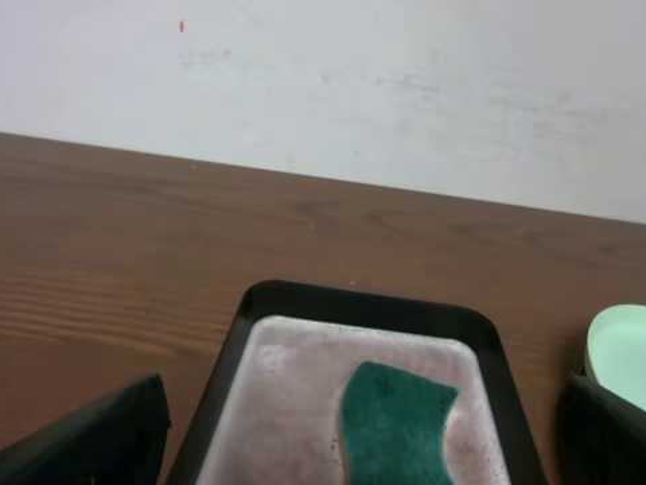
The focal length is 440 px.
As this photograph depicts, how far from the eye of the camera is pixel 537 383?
0.328 meters

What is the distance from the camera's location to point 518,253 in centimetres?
50.1

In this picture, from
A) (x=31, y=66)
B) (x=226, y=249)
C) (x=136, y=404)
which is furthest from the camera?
(x=31, y=66)

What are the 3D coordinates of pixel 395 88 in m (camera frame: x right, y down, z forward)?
(0.092, -0.195, 0.546)

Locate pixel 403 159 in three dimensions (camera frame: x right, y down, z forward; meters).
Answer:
(0.111, -0.114, 0.595)

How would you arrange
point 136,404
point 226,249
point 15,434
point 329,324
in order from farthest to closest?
point 226,249 > point 329,324 > point 15,434 > point 136,404

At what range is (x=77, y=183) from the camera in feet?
1.688

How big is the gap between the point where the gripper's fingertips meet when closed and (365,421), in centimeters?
18.7

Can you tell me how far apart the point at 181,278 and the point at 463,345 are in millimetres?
245

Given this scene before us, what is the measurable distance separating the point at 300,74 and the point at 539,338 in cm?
40.2

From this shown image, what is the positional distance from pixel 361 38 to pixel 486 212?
281 millimetres

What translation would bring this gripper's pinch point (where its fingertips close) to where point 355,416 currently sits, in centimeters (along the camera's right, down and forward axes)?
(1.2, 7.4, 17.4)

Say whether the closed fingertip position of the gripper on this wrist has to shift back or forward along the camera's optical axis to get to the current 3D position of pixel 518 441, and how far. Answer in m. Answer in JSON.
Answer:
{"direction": "forward", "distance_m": 0.173}

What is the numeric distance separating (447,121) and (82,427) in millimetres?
565

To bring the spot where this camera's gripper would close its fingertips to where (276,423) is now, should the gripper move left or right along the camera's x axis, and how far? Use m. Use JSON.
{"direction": "left", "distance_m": 0.036}

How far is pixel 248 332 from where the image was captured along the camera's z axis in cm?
32.8

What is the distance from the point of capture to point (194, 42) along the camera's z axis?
528 millimetres

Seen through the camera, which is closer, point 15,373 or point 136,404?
point 136,404

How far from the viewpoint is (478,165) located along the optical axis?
1.951ft

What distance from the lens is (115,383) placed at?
29.3 centimetres

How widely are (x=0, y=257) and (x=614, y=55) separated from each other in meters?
0.693

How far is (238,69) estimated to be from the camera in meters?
0.541

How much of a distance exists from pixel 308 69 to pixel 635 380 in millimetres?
467

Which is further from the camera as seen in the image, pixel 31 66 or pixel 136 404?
pixel 31 66

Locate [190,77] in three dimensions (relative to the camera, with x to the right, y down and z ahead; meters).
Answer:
(-0.160, -0.201, 0.549)

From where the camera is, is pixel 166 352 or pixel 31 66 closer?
pixel 166 352

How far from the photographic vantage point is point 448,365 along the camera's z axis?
0.321m
